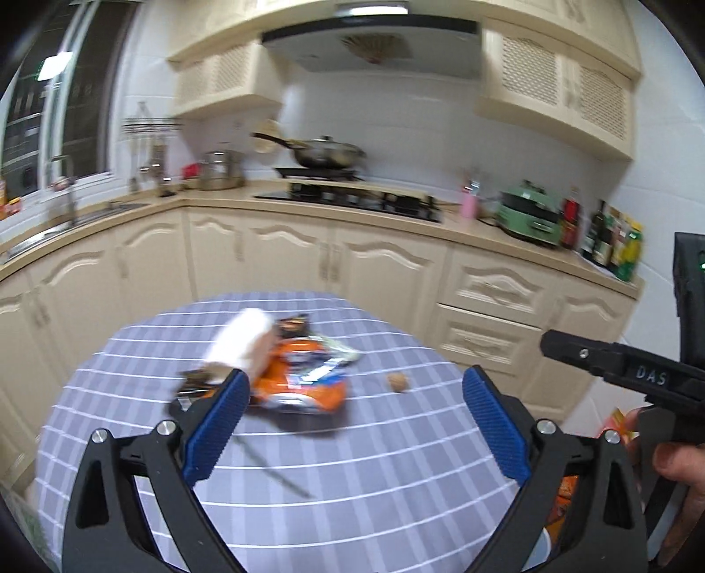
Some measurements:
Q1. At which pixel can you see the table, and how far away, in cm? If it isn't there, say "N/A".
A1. column 397, row 476, 20 centimetres

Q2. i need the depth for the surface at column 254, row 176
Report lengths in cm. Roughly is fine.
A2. 155 centimetres

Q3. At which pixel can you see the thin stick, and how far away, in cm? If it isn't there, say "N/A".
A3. column 273, row 472, 20 centimetres

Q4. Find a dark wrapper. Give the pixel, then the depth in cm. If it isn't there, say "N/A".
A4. column 293, row 325, 38 centimetres

